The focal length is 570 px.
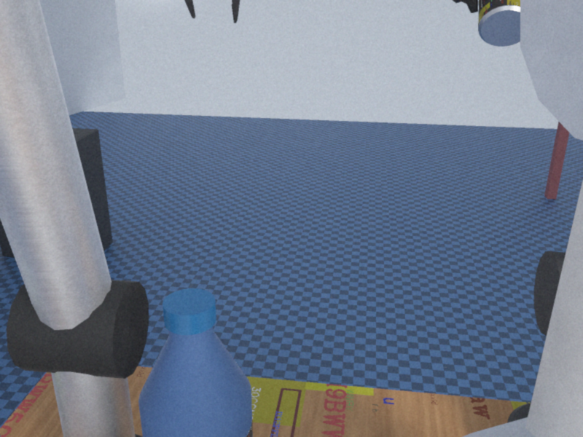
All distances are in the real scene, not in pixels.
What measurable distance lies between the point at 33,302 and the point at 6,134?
12.3 centimetres

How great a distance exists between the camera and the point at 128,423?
16.73 inches

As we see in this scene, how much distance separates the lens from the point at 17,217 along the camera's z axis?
0.315 meters

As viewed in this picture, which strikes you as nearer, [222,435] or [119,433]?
[222,435]

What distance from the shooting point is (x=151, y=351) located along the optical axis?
173.5 cm

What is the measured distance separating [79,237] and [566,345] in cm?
26.4

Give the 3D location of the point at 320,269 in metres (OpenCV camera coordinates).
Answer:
(0.113, 0.198, 2.232)

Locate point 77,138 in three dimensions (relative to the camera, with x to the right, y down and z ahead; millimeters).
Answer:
(-793, -299, 2114)

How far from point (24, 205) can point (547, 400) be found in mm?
281

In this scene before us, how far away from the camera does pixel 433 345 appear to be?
1.772m

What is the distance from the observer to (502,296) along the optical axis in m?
2.052

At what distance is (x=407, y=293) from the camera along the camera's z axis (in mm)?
2061

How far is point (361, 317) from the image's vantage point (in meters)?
1.914

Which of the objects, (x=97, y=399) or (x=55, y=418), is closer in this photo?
(x=97, y=399)

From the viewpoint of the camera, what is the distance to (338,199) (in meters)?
2.938

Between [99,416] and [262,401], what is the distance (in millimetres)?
207

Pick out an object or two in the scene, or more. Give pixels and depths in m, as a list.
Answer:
- bottle [194,376]: 0.326 m

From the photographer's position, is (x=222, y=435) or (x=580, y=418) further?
(x=222, y=435)
